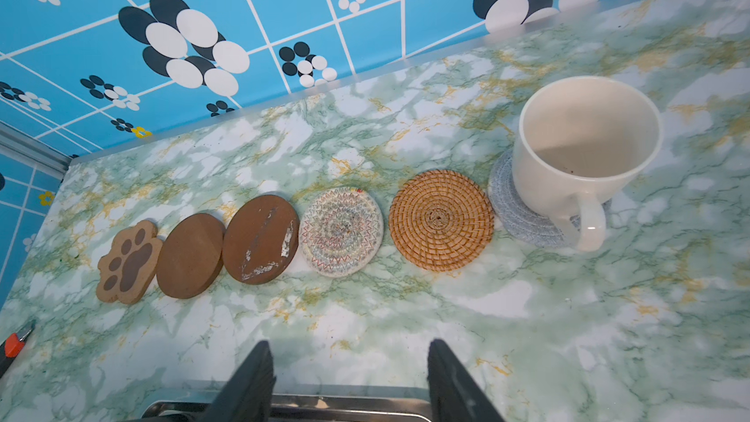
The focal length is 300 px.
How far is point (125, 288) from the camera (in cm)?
42.1
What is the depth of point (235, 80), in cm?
50.8
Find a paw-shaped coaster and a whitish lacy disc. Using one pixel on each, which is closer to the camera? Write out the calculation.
Paw-shaped coaster: pixel (128, 266), depth: about 43.7 cm
Whitish lacy disc: pixel (341, 233), depth: about 34.6 cm
Compare the depths: 34.6 < 43.7
Closer: whitish lacy disc
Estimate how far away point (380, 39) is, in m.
0.446
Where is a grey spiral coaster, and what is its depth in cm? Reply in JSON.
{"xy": [530, 227], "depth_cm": 28.5}
